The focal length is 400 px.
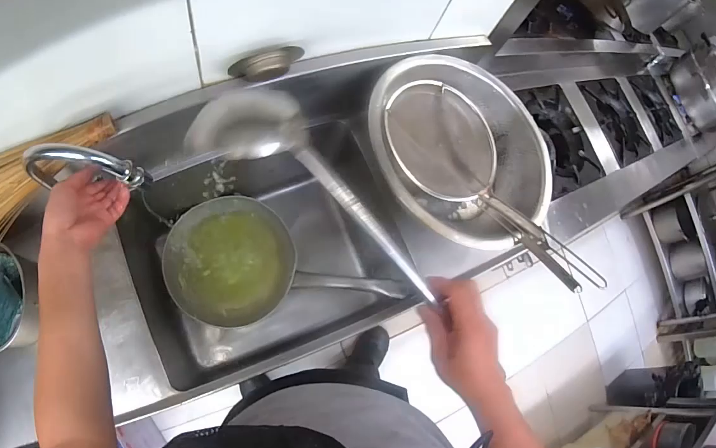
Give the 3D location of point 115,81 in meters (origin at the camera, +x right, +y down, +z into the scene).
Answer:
(-0.329, -0.208, 0.448)

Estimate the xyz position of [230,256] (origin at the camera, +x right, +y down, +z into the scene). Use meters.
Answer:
(-0.275, 0.068, 0.819)

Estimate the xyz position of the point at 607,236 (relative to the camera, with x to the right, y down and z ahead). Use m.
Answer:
(1.356, 0.035, 1.828)

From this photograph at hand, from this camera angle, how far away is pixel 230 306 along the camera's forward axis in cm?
81.2

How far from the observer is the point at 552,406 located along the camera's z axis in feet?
4.964

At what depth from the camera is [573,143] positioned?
977 millimetres

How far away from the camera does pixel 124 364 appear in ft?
1.665

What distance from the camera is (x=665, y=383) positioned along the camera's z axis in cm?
124.3

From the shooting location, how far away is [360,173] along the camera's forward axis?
0.761m

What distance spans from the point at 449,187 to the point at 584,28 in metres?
0.948

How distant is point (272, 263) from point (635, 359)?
2084 mm

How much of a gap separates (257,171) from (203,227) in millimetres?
185

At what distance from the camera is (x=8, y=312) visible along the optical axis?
0.389 m

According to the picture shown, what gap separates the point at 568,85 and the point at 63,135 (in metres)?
1.255

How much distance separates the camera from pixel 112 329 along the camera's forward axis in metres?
0.526

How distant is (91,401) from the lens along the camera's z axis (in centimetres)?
28.8
